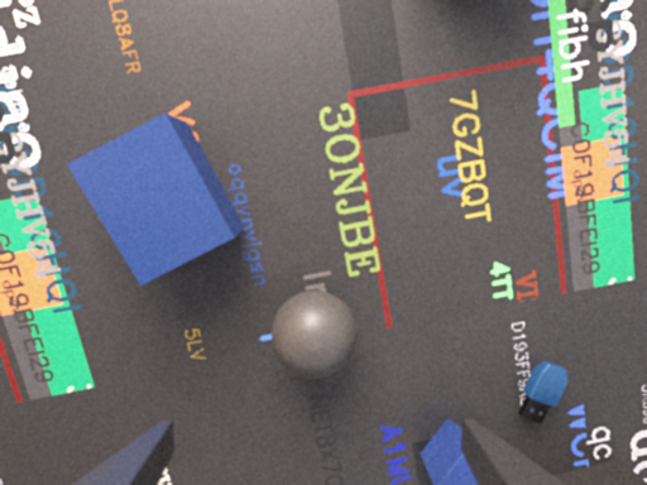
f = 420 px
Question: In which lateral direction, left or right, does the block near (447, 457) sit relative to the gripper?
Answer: Right for the block near (447, 457).

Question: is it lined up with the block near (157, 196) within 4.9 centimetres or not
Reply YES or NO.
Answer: NO

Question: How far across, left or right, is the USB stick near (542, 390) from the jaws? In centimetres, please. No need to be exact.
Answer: Looks like 12 centimetres to the right.

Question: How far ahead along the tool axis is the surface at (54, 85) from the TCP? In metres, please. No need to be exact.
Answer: Roughly 0.09 metres ahead of the tips.

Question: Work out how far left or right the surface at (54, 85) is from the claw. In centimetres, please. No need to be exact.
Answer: Just about 12 centimetres to the left.

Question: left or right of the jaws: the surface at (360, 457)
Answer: Looks like right.

